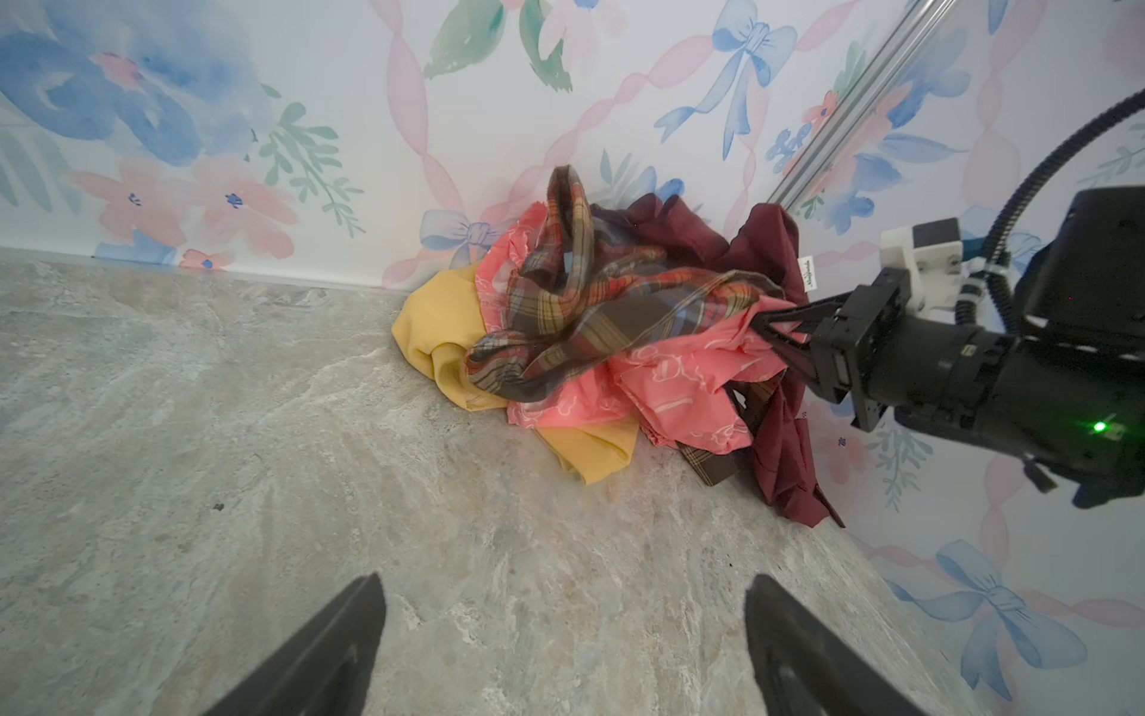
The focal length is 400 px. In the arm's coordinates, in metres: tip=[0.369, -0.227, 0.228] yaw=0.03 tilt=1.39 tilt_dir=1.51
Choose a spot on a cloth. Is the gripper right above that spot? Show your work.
Cloth: pixel (439, 326)
Where the gripper would land: below the picture
Offset right in the picture: about -0.056 m
Offset up in the picture: about 0.294 m
Picture right, in the arm's axes = (cos(yaw), sin(yaw)) = (cos(0.03), sin(0.03)) = (1.000, 0.030)
Picture up, in the arm's axes = (-sin(yaw), cos(yaw)) = (-0.030, 1.000)
Move = offset right * picture right + offset up * picture up = -0.056 * (1.000, 0.030) + 0.294 * (-0.030, 1.000) = (-0.065, 0.292) m
New position = tip + move = (0.369, -0.227) + (-0.065, 0.292) = (0.304, 0.065) m
Length of the move = sqrt((-0.065)^2 + 0.292^2) = 0.299 m
Lined up (within 0.02 m)? 0.299 >= 0.02, so no
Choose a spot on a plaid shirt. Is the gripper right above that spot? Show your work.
Plaid shirt: pixel (658, 306)
Where the gripper would land: below the picture
Offset right in the picture: about 0.100 m
Offset up in the picture: about 0.235 m
Picture right, in the arm's axes = (cos(yaw), sin(yaw)) = (cos(0.03), sin(0.03)) = (1.000, 0.030)
Picture up, in the arm's axes = (-sin(yaw), cos(yaw)) = (-0.030, 1.000)
Move = offset right * picture right + offset up * picture up = 0.100 * (1.000, 0.030) + 0.235 * (-0.030, 1.000) = (0.093, 0.238) m
New position = tip + move = (0.369, -0.227) + (0.093, 0.238) = (0.462, 0.011) m
Length of the move = sqrt(0.093^2 + 0.238^2) = 0.256 m
Lined up (within 0.02 m)? 0.256 >= 0.02, so no
